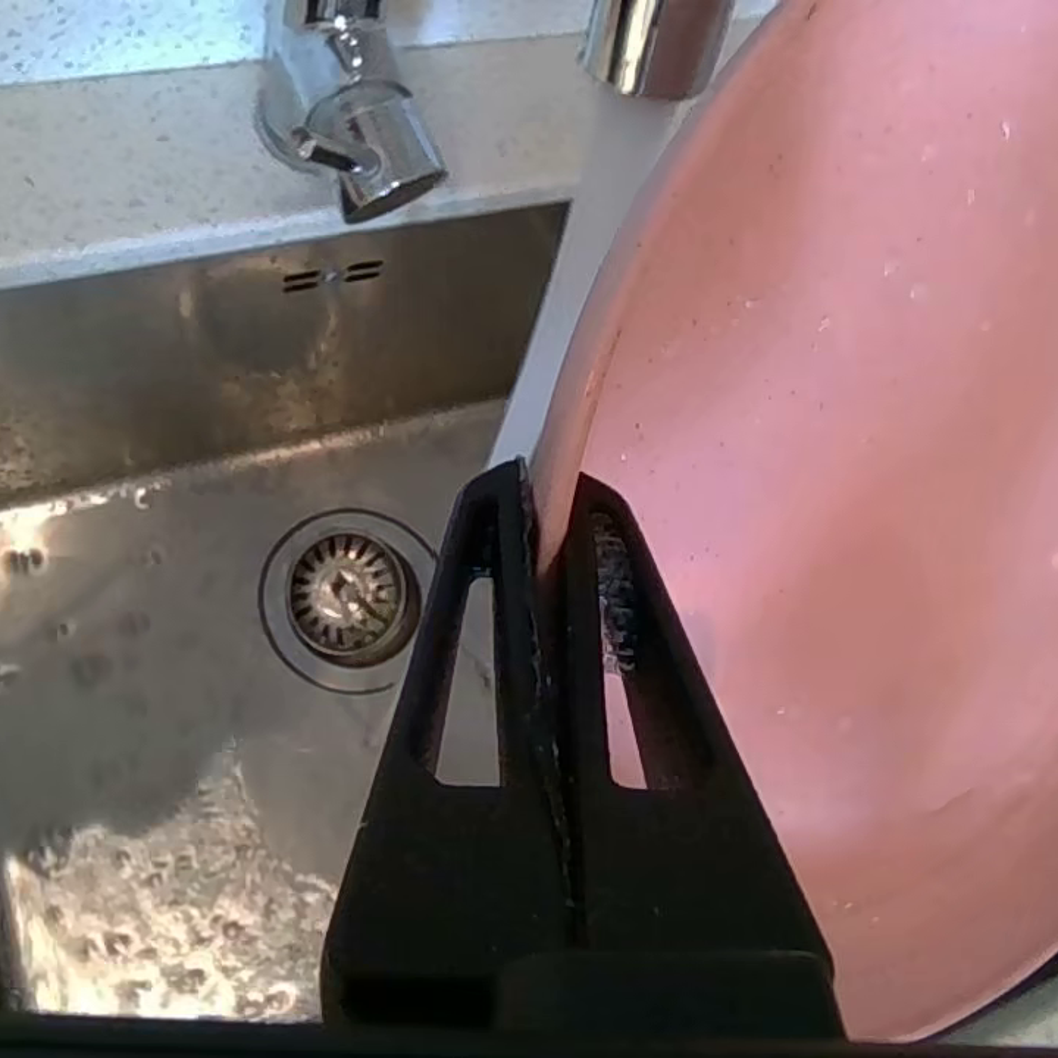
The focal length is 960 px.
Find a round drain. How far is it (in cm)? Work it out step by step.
Position in the image: (351, 563)
Edges: (316, 684), (364, 511)
Size in the image = sqrt((364 - 316)^2 + (684 - 511)^2) = 180 px
Real size ≈ 11.8 cm
Distance = focal length * real size / size in the image = 960 * 11.8 / 180 = 62.9 cm
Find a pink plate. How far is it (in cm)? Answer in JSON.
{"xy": [979, 332], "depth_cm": 17.5}
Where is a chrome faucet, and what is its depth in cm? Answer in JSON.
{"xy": [338, 112], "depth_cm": 37.0}
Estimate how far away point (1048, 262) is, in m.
0.17
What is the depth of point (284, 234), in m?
0.44
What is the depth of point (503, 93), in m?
0.49
